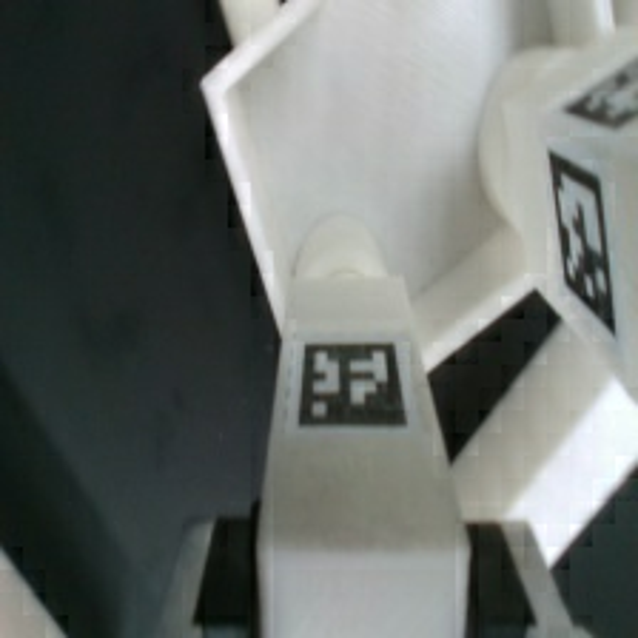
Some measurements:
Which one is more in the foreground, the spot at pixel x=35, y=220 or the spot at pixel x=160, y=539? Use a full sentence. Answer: Between the spot at pixel x=35, y=220 and the spot at pixel x=160, y=539, the one more in the foreground is the spot at pixel x=35, y=220.
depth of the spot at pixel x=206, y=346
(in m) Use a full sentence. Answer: Measured from the camera, the spot at pixel x=206, y=346 is 0.164 meters away.
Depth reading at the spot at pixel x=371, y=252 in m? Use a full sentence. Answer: Measured from the camera, the spot at pixel x=371, y=252 is 0.156 meters away.
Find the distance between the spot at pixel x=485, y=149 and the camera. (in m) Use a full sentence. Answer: In this image, the depth of the spot at pixel x=485, y=149 is roughly 0.152 meters.
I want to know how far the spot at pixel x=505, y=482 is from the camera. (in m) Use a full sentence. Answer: Measured from the camera, the spot at pixel x=505, y=482 is 0.153 meters away.
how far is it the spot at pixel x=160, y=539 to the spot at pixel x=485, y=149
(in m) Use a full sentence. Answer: In the real scene, the spot at pixel x=160, y=539 and the spot at pixel x=485, y=149 are separated by 0.147 meters, point to point.
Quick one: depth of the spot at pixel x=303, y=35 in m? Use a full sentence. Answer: The z-distance from the camera to the spot at pixel x=303, y=35 is 0.144 meters.
